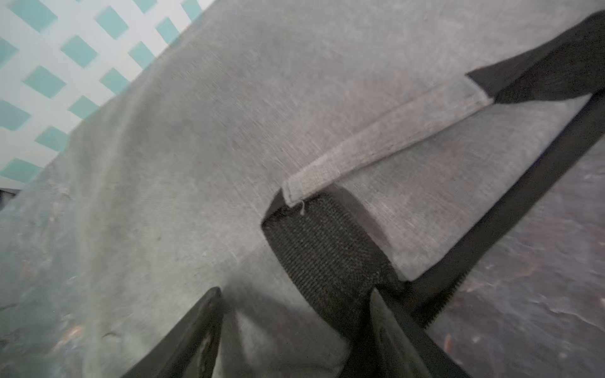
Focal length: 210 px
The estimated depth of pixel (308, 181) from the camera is 10.4 cm.
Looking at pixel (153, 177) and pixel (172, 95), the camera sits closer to pixel (153, 177).
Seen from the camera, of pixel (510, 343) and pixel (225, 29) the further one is pixel (225, 29).
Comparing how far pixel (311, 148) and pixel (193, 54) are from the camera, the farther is pixel (193, 54).
